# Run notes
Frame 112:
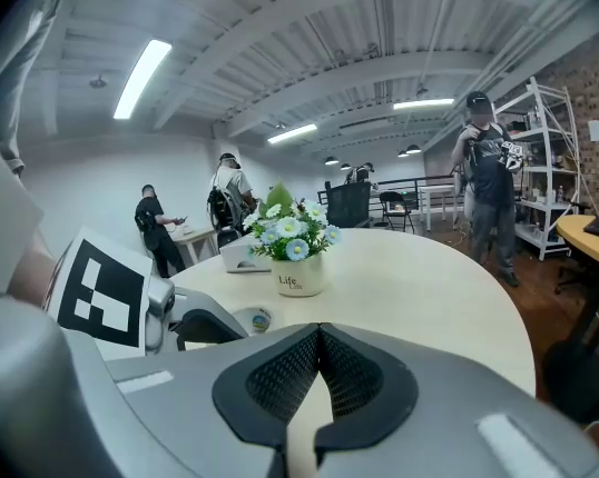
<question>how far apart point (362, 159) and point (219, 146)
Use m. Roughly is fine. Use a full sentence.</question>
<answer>The distance of point (362, 159) from point (219, 146) is about 4.3 meters.</answer>
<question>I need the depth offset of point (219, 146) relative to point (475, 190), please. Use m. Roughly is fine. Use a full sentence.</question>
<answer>Along the viewing axis, point (219, 146) lies beyond point (475, 190) by 2.2 meters.</answer>
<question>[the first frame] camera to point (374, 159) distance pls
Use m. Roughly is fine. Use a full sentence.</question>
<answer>The camera is separated from point (374, 159) by 4.4 meters.</answer>
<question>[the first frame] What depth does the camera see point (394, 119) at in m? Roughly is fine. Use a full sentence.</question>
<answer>The distance from the camera to point (394, 119) comes out to 3.4 meters.</answer>
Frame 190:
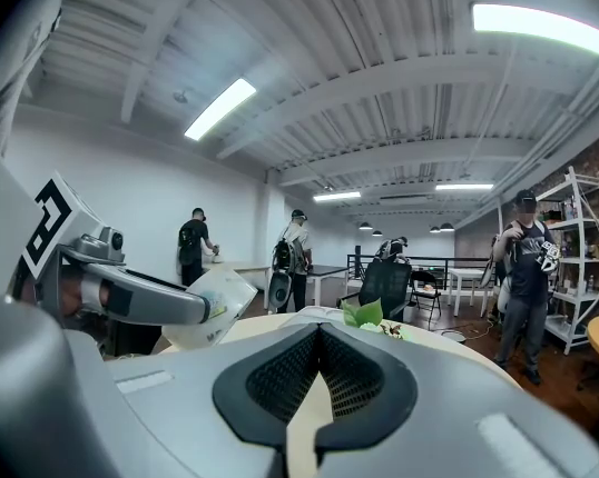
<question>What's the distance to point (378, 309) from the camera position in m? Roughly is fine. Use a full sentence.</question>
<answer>From the lens, point (378, 309) is about 0.3 meters away.</answer>
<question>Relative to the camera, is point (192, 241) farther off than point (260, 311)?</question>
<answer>no</answer>
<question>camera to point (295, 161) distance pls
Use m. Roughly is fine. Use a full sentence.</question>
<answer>Point (295, 161) is at a depth of 3.4 meters.</answer>
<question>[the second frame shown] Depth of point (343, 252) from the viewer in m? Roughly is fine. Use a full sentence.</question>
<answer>The depth of point (343, 252) is 5.2 meters.</answer>
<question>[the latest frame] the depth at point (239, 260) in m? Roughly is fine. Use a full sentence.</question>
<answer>From the lens, point (239, 260) is about 3.4 meters away.</answer>
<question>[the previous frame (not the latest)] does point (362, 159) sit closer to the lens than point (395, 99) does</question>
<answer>no</answer>
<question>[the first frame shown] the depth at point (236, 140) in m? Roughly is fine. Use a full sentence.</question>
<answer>The distance between the lens and point (236, 140) is 3.5 meters.</answer>
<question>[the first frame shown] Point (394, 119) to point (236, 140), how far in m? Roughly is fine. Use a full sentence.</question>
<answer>A straight line from point (394, 119) to point (236, 140) would be 4.0 meters long.</answer>
